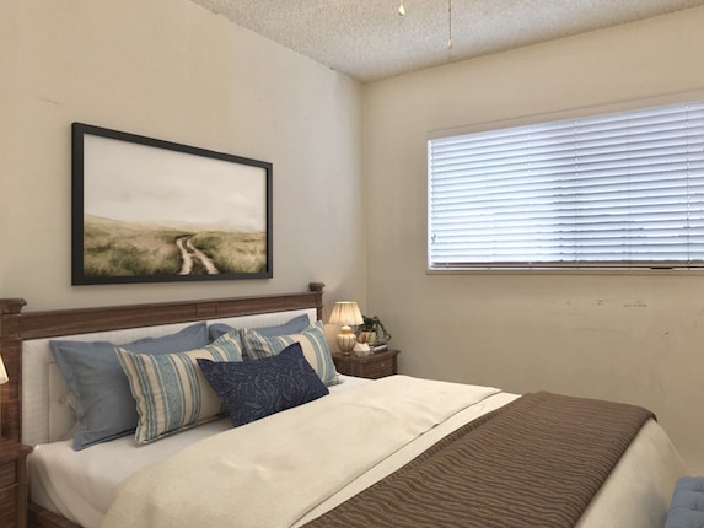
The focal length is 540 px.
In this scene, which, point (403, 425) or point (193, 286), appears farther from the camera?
point (193, 286)

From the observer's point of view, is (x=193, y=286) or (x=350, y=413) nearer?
(x=350, y=413)

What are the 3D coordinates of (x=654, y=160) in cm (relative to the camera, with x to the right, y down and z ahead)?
(183, -63, 324)

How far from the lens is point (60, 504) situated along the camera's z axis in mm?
2036

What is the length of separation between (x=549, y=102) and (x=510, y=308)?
1.42 m

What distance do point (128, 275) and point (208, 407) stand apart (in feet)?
2.64

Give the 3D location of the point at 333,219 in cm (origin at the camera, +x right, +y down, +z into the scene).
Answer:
(-14, -34, 412)

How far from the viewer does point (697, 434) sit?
3.13 meters

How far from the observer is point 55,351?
2.32 metres

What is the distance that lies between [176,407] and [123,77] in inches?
64.8

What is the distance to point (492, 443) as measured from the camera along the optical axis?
198 cm

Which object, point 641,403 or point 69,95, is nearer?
point 69,95

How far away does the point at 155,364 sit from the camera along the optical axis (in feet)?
7.54

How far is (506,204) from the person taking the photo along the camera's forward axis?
3.79 m

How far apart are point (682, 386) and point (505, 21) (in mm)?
2426

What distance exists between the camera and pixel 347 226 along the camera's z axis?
4.26 m

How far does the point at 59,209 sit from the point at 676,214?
131 inches

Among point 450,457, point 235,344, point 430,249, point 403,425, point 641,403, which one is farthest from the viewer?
point 430,249

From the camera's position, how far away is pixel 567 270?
11.5ft

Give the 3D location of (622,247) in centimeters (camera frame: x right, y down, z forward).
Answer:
(169, -10, 336)

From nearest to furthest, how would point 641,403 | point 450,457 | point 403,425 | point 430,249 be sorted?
point 450,457, point 403,425, point 641,403, point 430,249

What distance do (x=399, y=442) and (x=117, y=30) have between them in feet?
7.76

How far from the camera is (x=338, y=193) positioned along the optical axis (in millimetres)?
4165
